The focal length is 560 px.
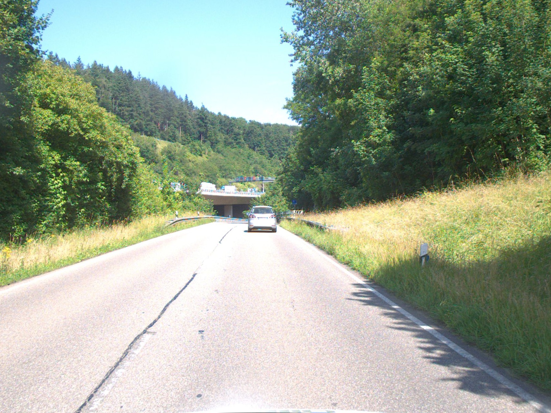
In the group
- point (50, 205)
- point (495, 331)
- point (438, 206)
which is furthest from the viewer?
point (438, 206)

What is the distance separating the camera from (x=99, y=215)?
80.2ft

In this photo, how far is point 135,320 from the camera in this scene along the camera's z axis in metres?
7.36

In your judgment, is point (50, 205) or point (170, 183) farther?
point (170, 183)

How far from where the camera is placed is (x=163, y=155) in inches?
2453

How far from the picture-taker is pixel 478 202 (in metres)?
19.2

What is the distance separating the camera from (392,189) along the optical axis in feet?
121

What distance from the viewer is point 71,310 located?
8022mm

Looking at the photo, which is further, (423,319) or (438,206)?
(438,206)

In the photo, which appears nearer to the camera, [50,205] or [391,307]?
[391,307]

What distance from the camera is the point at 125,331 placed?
6.80 metres

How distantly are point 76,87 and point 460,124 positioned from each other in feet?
57.0

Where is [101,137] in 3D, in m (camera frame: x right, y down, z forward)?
(-6.76, -2.56, 21.38)

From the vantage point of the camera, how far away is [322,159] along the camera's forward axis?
2402 inches

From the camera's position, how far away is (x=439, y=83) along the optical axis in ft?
95.1

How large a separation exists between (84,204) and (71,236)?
11.6 feet

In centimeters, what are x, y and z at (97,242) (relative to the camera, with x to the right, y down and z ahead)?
(-588, 113, 1820)

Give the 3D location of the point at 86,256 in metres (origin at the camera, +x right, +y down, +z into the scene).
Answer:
(-5.59, 1.41, 16.33)

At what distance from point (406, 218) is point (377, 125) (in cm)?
1706

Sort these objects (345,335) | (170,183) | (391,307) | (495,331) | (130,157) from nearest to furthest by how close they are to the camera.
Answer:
(495,331) < (345,335) < (391,307) < (130,157) < (170,183)

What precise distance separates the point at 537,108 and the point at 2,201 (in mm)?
22053

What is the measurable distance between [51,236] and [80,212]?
461 centimetres

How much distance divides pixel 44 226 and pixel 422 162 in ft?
80.9
